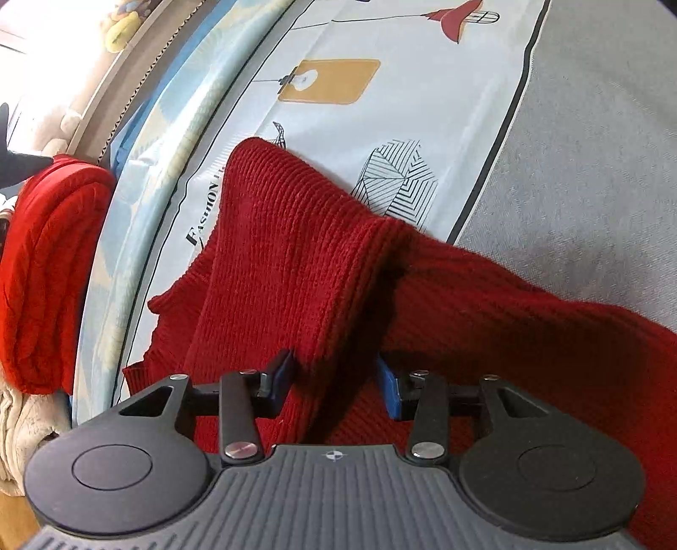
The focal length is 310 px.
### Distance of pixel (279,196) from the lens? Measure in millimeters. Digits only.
177

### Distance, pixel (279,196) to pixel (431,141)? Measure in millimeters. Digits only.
110

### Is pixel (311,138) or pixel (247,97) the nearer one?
pixel (311,138)

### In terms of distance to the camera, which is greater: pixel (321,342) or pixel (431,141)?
pixel (431,141)

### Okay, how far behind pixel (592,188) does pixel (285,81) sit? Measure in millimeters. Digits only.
174

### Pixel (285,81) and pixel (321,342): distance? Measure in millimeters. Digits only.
308

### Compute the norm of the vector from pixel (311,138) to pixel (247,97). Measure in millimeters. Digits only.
164

